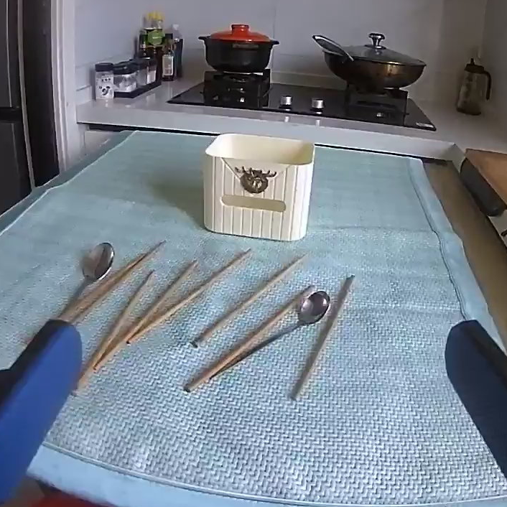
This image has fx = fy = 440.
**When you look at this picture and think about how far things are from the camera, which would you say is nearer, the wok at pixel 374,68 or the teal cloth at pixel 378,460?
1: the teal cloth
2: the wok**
1: the teal cloth

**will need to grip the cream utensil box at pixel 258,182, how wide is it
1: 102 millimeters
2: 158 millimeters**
2: 158 millimeters

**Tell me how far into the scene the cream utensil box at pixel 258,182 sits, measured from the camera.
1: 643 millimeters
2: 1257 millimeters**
1: 643 millimeters

